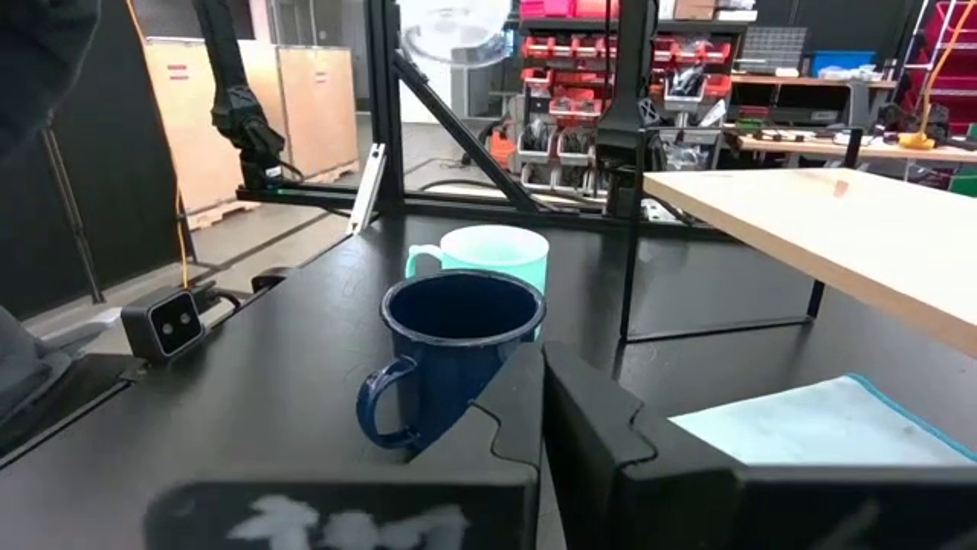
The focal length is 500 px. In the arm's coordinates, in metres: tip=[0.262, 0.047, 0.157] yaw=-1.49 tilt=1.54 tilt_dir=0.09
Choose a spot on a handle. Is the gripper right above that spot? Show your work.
Handle: pixel (382, 379)
Spot straight below the gripper: below the picture
Gap right in the picture ~ -0.070 m
Gap up in the picture ~ 0.138 m
Picture right, in the arm's axes = (cos(yaw), sin(yaw)) = (cos(-1.49), sin(-1.49)) = (0.081, -0.997)
Picture up, in the arm's axes = (-sin(yaw), cos(yaw)) = (0.997, 0.081)
Move = gap right * picture right + gap up * picture up = -0.070 * (0.081, -0.997) + 0.138 * (0.997, 0.081) = (0.132, 0.081) m
Goal = tip + move = (0.262, 0.047) + (0.132, 0.081) = (0.394, 0.128) m
Distance to move = sqrt(0.132**2 + 0.081**2) = 0.155 m
Lined up (within 0.02 m)? 0.155 >= 0.02, so no
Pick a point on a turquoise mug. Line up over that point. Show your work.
Turquoise mug: pixel (499, 249)
Spot straight below the gripper: below the picture
Gap right in the picture ~ -0.003 m
Gap up in the picture ~ 0.312 m
Picture right, in the arm's axes = (cos(yaw), sin(yaw)) = (cos(-1.49), sin(-1.49)) = (0.081, -0.997)
Picture up, in the arm's axes = (-sin(yaw), cos(yaw)) = (0.997, 0.081)
Move = gap right * picture right + gap up * picture up = -0.003 * (0.081, -0.997) + 0.312 * (0.997, 0.081) = (0.311, 0.028) m
Goal = tip + move = (0.262, 0.047) + (0.311, 0.028) = (0.573, 0.075) m
Distance to move = sqrt(0.311**2 + 0.028**2) = 0.312 m
Lined up before the move (within 0.02 m)? 0.312 >= 0.02, so no
